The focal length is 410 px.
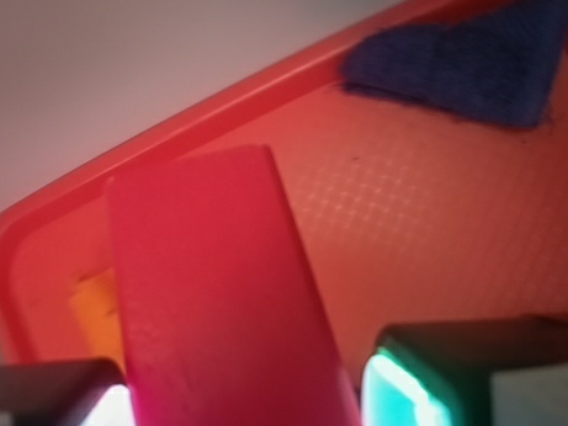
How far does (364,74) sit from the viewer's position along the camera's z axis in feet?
0.741

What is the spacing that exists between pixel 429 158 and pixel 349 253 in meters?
0.068

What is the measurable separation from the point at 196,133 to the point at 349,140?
90mm

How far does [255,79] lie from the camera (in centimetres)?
23.4

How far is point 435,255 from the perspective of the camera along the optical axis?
229 mm

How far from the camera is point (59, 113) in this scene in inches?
8.34

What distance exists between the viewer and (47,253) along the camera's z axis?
27.1 centimetres

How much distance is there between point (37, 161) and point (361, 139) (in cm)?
19.5

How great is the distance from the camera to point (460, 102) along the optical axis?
218mm

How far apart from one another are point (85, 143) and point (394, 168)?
0.182m

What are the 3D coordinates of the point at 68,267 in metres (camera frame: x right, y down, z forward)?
(-0.149, 0.037, 0.268)

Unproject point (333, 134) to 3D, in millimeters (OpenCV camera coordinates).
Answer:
(28, -45, 239)

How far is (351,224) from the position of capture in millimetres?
237

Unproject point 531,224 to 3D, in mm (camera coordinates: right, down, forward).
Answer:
(134, 6, 223)

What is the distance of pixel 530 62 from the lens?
8.46 inches

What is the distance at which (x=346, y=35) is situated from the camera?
0.226m

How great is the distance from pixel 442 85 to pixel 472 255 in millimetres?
92

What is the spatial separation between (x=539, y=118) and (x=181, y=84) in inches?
7.50
